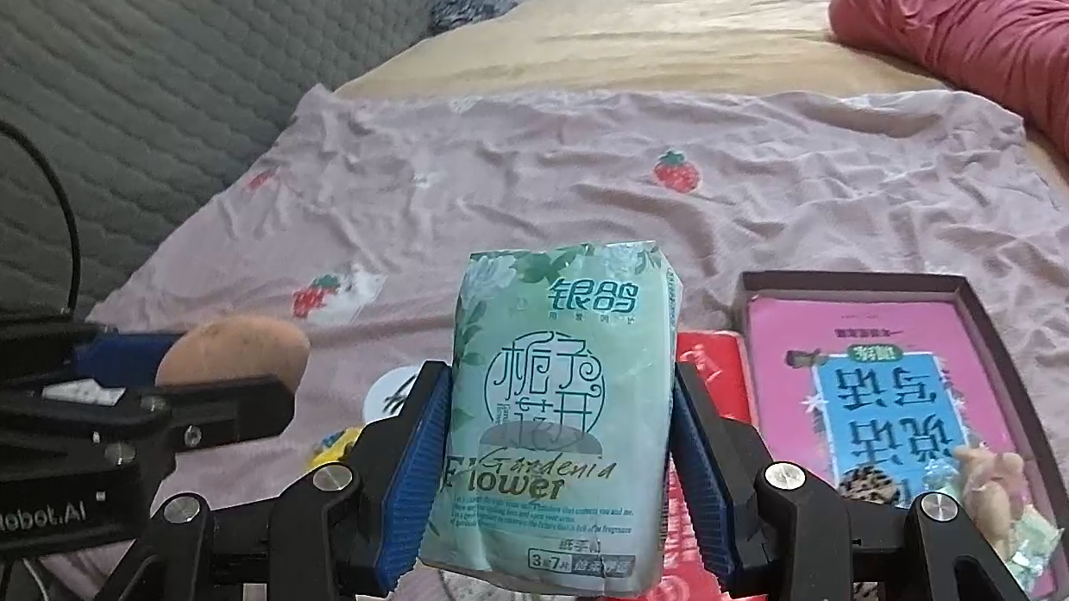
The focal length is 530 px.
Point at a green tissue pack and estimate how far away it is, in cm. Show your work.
Position in the image: (565, 414)
Edge pixels: (451, 407), (670, 423)
Size in pixels = √((670 − 451)² + (423 − 407)²) = 220 px
Real size ≈ 4.4 cm
Distance = focal length × real size / size in pixels = 530 × 4.4 / 220 = 10.6 cm
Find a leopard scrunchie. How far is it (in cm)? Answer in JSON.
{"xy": [871, 487], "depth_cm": 24.2}
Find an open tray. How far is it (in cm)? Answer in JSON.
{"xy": [971, 302], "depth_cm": 36.3}
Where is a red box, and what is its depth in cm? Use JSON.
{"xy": [687, 583], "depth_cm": 17.9}
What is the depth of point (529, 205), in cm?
57.9
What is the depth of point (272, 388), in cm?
13.0
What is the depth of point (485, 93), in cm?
88.0
